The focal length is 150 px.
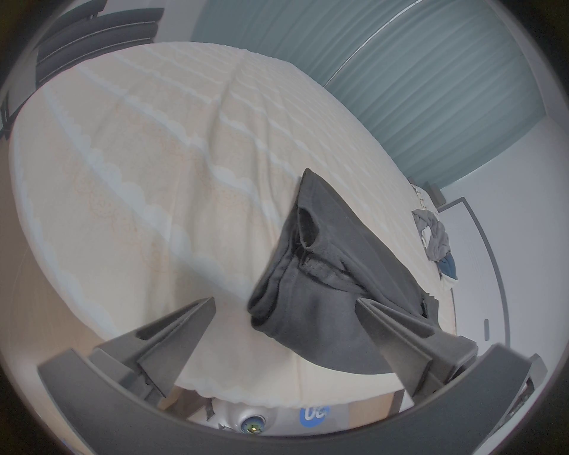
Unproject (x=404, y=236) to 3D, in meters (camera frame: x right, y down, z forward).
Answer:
(0.342, 0.026, 0.365)

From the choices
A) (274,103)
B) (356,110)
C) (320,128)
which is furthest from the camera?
(356,110)

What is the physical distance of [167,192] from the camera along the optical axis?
9.6cm

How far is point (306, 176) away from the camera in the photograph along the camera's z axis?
0.608 ft

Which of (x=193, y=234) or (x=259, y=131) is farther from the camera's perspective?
(x=259, y=131)

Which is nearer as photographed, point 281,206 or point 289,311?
point 289,311

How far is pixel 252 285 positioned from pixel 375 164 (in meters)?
0.593

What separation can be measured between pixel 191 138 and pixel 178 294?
0.453 ft

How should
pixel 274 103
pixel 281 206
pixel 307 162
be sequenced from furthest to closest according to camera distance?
pixel 274 103, pixel 307 162, pixel 281 206

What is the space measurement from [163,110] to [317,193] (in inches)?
8.07

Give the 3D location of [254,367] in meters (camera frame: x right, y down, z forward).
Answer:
(-0.020, 0.099, 0.084)

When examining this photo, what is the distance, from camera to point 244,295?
0.100 metres

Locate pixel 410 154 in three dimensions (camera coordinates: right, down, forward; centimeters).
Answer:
(132.3, -76.3, 122.1)

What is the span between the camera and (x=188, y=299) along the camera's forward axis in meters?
0.080

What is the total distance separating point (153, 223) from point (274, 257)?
0.093m

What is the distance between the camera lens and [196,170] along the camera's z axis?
0.115 metres

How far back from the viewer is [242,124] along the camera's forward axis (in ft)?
0.572

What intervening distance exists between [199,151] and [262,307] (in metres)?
0.143

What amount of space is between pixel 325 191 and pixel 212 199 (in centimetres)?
13.7

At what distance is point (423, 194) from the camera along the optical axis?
109.2 cm

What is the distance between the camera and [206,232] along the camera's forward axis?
10.2 centimetres

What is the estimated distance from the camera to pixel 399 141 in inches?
46.23
